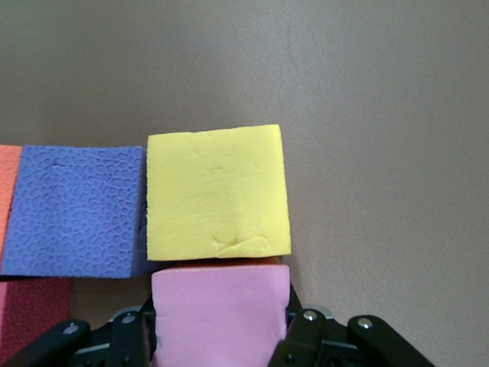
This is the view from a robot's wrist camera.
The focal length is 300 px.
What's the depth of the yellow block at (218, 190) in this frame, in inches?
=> About 5.3 inches.
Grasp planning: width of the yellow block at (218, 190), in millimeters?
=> About 63 millimeters.
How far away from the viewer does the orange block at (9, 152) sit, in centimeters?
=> About 14.3 centimeters.
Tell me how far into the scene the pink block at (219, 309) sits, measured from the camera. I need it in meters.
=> About 0.123 meters.
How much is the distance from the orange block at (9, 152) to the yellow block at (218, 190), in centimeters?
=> About 10.5 centimeters.
